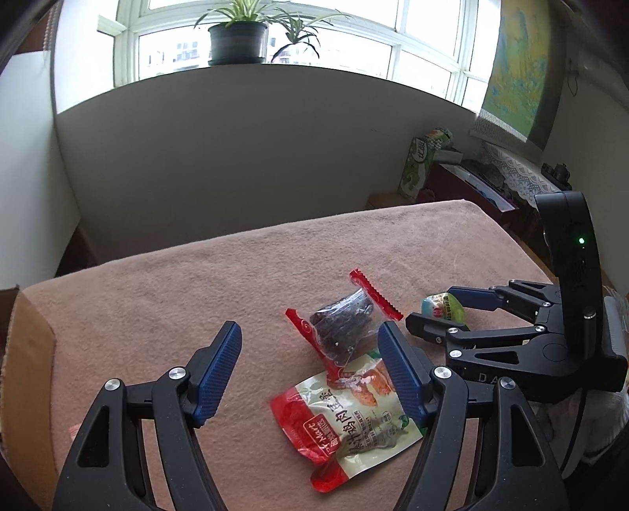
Give me the range from the camera to the surface at (153,192).
=> 52.2 centimeters
Okay, the surface at (320,198) versus the surface at (302,252): which one's closer to the camera?
=> the surface at (302,252)
Is the surface at (424,250) at a shallower depth than the surface at (275,442)?
=> no
I'd like the distance from the camera to the surface at (362,449).
=> 10.7 centimeters
depth from camera for the surface at (362,191)
=> 82.3 centimeters
How far is the surface at (320,198) to the surface at (153,192)?
=> 51.3 centimeters
